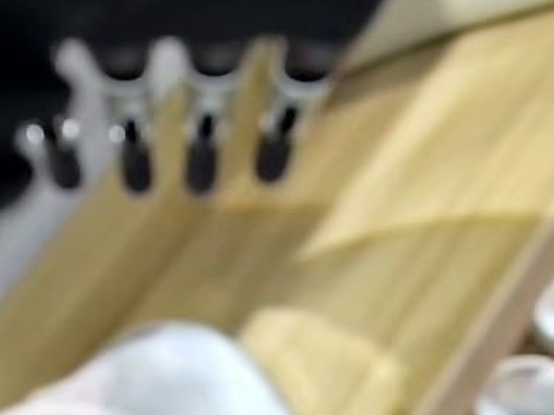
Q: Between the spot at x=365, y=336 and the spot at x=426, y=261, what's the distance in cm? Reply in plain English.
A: Roughly 3.4 cm in a straight line.
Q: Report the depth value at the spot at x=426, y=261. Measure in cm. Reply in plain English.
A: The camera is 17.8 cm from the spot at x=426, y=261.
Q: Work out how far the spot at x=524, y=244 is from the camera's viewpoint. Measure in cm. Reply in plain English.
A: About 15.7 cm.
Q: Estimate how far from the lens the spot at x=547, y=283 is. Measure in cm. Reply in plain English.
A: About 15.4 cm from the camera.
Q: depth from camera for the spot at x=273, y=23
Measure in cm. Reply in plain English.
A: About 8.7 cm from the camera.
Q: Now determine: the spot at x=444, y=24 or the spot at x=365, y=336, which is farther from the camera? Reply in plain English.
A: Probably the spot at x=444, y=24.
